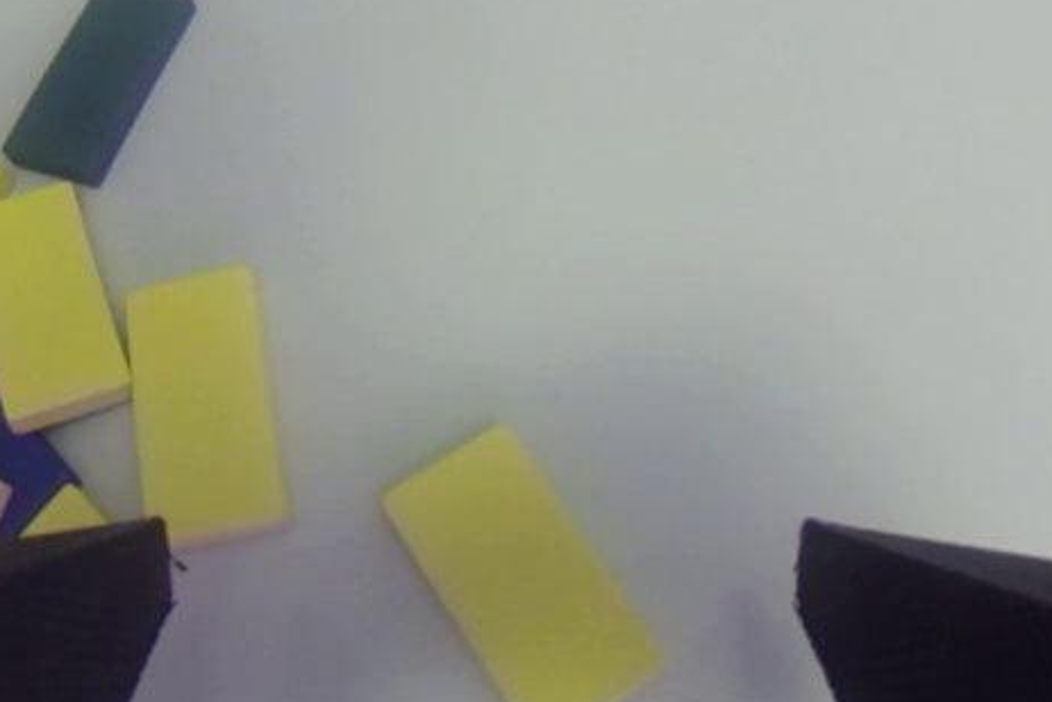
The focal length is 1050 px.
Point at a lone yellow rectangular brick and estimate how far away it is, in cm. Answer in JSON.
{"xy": [519, 582], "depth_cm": 13.7}
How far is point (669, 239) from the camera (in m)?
0.162
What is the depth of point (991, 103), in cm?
16.8
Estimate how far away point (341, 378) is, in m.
0.156
